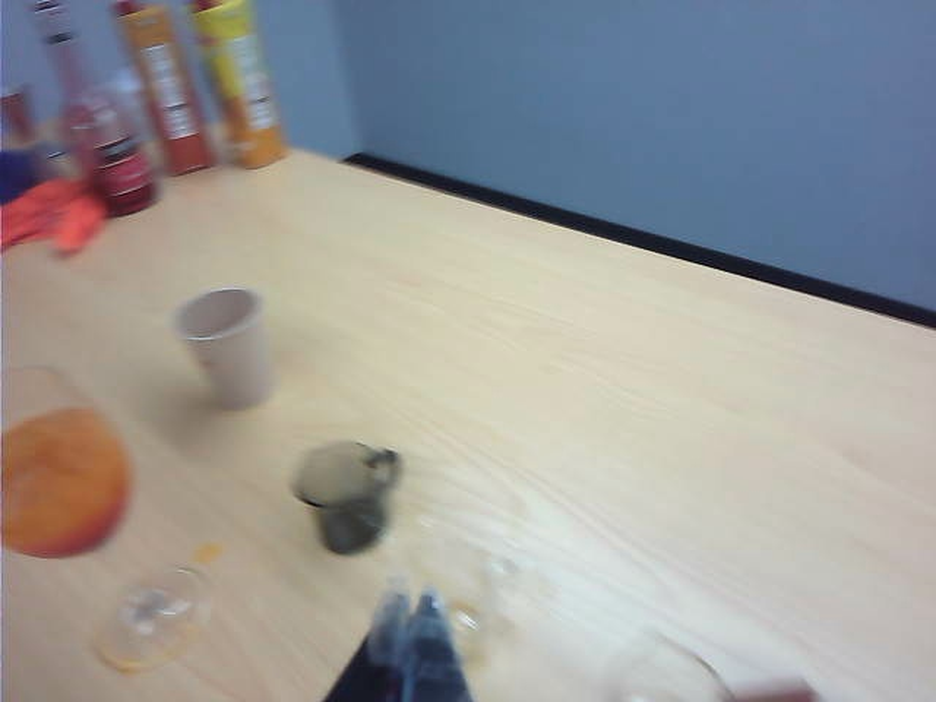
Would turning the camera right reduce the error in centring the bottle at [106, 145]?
No.

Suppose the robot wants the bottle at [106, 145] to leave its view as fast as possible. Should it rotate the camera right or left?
Right.

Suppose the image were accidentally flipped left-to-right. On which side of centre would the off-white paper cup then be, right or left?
Right.

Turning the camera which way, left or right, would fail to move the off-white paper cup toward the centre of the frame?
Right.

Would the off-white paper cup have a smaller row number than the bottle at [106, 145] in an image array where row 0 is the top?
No.

